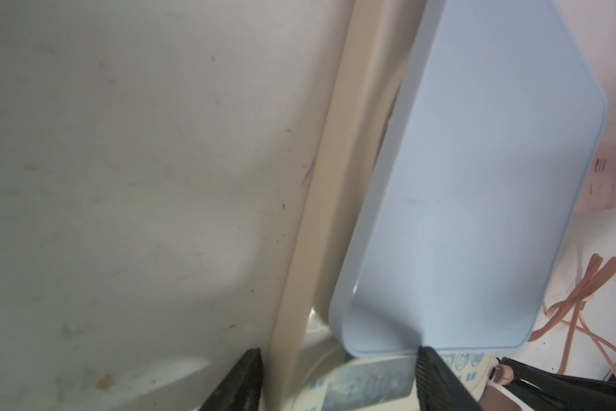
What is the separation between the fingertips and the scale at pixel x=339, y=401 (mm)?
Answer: 12
